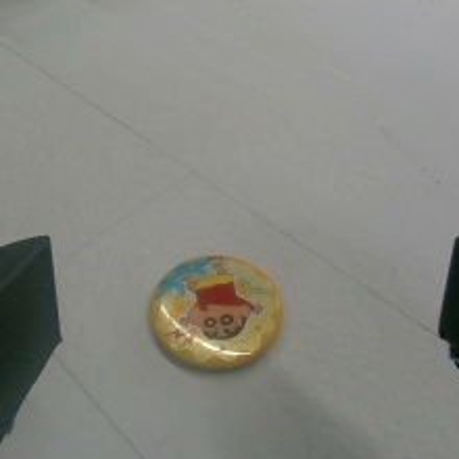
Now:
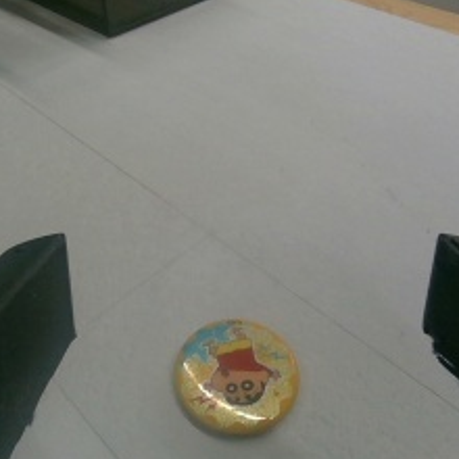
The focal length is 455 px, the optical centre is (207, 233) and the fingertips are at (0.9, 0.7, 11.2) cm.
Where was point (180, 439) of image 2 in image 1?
[154, 374]
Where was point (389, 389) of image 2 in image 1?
[377, 324]
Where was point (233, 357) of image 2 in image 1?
[213, 291]
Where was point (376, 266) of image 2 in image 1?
[368, 203]
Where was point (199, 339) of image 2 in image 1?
[177, 274]
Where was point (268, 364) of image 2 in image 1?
[249, 298]
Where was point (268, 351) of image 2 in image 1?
[249, 286]
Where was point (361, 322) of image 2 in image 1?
[351, 258]
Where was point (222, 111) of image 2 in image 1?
[209, 52]
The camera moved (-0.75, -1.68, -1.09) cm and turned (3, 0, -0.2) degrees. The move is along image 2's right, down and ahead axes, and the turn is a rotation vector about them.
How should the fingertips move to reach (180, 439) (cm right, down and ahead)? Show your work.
Match in image 1: (154, 374)
Lens distortion: small
Corrected for the turn = (154, 374) rotated by (-3, 0, 0.2) degrees = (153, 400)
Shift in y = 400 - 439 = -39 px
Pixels from centre = 400 - 233 = 167 px
Depth = (focal length * move down - pixels from centre * move ahead) / shift = (455 * (-1.68) - 167 * (-1.09)) / (-39) = (-764.4 - (-182.03)) / (-39) = -582.37 / (-39) = 14.9 cm
Right of the camera = (x - centre x) * depth / focal length = (180 - 207) * 14.9 / 455 = -0.9 cm
Down from the camera = (y - centre y) * depth / focal length = (439 - 233) * 14.9 / 455 = 6.7 cm
Offset = (right, down, depth) - fingertips = (-0.9, 6.7, 14.9) - (0.9, 0.7, 11.2) = (-1.8, 6.0, 3.7) cm
Would closing now pinch that exact spot? no
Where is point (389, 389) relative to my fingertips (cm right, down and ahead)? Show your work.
Match in image 1: (377, 324)
Lens distortion: small
Corrected for the turn = (377, 324) rotated by (-3, 0, 0.2) degrees = (379, 350)
Shift in y = 350 - 389 = -39 px
Pixels from centre = 350 - 233 = 117 px
Depth = (focal length * move down - pixels from centre * move ahead) / shift = (455 * (-1.68) - 117 * (-1.09)) / (-39) = (-764.4 - (-127.53)) / (-39) = -636.87 / (-39) = 16.3 cm
Right of the camera = (x - centre x) * depth / focal length = (389 - 207) * 16.3 / 455 = 6.5 cm
Down from the camera = (y - centre y) * depth / focal length = (389 - 233) * 16.3 / 455 = 5.6 cm
Offset = (right, down, depth) - fingertips = (6.5, 5.6, 16.3) - (0.9, 0.7, 11.2) = (5.6, 4.9, 5.1) cm
Would closing now pinch that exact spot? no
